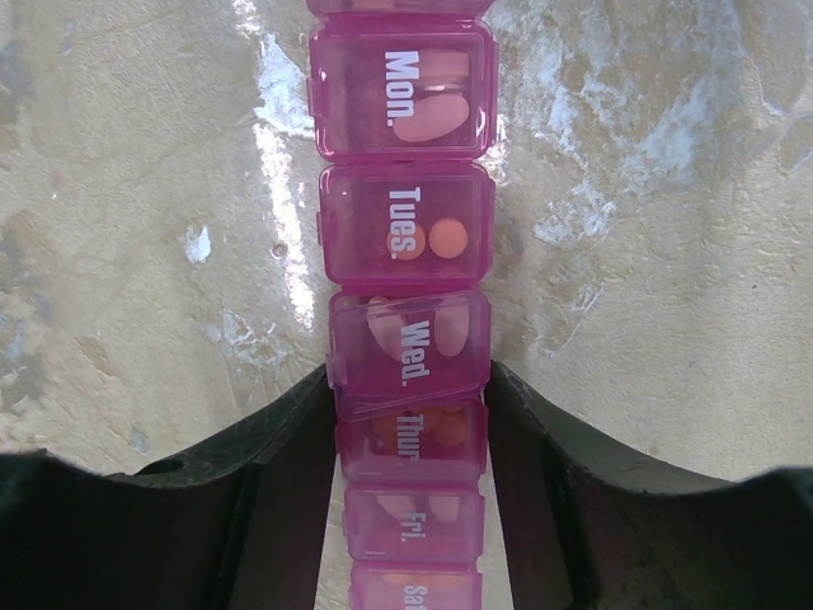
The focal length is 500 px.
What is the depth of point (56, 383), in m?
0.153
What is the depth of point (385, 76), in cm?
10.4
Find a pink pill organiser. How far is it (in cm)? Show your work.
Position in the image: (399, 223)
Edges: (319, 228), (493, 225)
Size in pixels = √((493 − 319)² + (228 − 225)²) = 174 px
True size ≈ 4.0 cm
Depth = focal length × true size / size in pixels = 500 × 4.0 / 174 = 11.5 cm
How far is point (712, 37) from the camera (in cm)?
12.2
